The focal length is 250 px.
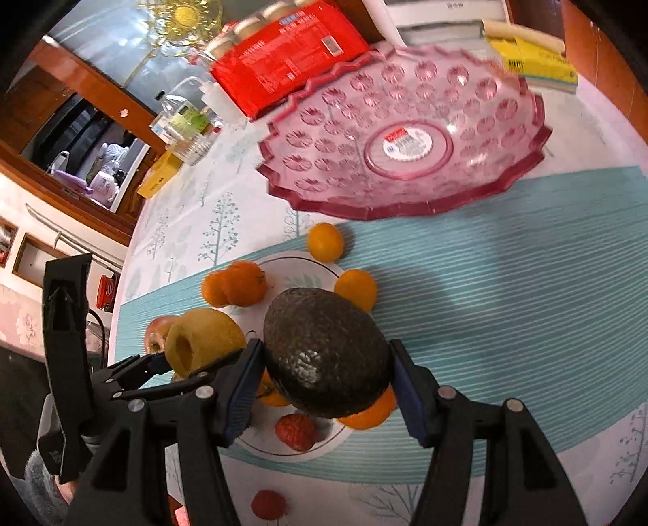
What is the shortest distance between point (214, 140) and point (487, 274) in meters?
0.611

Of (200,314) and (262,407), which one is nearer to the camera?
(200,314)

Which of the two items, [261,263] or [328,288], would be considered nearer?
[328,288]

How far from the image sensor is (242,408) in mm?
77

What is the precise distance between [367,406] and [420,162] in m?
0.219

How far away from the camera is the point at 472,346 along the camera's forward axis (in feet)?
0.481

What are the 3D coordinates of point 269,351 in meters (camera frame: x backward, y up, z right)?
(-0.102, -0.031, -0.024)

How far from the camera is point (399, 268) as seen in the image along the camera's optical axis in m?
0.191

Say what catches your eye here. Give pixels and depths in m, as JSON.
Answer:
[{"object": "strawberry", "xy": [296, 431], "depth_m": 0.156}, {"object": "dark avocado", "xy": [325, 356], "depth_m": 0.088}, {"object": "whole pink bowl", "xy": [502, 177], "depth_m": 0.104}]

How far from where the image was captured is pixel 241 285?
215 mm

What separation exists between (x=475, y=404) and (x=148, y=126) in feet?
3.057

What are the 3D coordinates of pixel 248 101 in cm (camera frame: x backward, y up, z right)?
(-36.9, 33.8, -14.5)

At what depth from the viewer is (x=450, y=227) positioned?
18.1 centimetres

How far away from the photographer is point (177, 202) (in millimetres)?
450

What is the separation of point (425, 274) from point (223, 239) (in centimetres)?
25.7

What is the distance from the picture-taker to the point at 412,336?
0.556ft

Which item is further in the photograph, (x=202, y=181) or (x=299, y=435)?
(x=202, y=181)

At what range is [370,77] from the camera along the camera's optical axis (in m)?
0.235
